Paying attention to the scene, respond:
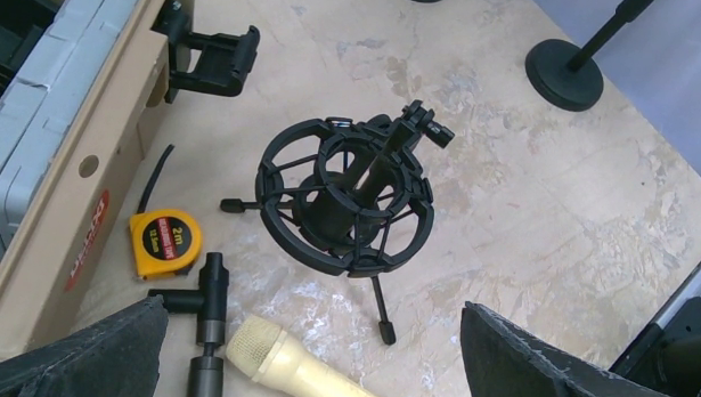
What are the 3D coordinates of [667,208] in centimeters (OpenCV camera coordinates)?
(39.6, 1.3, 61.6)

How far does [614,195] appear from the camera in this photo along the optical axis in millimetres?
601

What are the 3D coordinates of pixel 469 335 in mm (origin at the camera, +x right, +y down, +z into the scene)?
(34, 39, 137)

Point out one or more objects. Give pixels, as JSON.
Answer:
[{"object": "shock mount", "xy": [348, 199]}]

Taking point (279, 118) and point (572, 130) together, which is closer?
point (279, 118)

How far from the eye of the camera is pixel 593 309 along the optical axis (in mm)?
517

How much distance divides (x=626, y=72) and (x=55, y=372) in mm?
779

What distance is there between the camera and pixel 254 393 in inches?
15.29

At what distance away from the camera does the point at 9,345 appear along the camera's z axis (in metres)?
0.211

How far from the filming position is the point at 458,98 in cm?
60.0

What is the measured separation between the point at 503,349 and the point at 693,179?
0.688m

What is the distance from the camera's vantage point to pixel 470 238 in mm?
514

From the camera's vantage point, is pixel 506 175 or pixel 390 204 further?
pixel 506 175

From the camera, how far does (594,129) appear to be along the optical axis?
642mm

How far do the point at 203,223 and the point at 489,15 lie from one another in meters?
0.487

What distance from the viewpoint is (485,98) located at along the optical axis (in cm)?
61.3

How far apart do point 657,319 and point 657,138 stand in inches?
10.44
